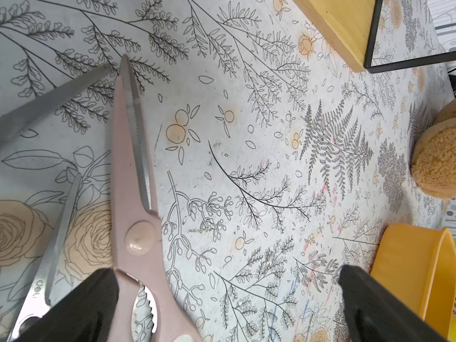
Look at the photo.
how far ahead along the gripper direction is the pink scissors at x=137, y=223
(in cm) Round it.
Estimated 3 centimetres.
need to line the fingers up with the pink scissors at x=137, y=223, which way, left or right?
For the pink scissors at x=137, y=223, it's left.
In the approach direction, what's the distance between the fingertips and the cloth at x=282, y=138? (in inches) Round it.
5 inches or so.
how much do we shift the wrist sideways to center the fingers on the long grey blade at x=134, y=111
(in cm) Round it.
That's 5 centimetres to the left.
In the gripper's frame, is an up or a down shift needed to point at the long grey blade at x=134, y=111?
It's up in the gripper's frame.
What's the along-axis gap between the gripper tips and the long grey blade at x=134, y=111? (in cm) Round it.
Around 6 centimetres forward.
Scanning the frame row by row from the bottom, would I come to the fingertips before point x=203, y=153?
Yes.
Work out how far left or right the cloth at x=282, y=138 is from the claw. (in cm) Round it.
Approximately 5 centimetres to the right.
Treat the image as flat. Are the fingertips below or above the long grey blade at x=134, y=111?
The fingertips appear below the long grey blade at x=134, y=111 in the image.
